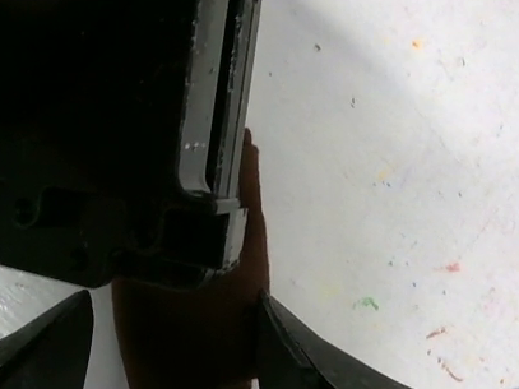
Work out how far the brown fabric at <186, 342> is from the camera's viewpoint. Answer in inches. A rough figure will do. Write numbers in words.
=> six inches
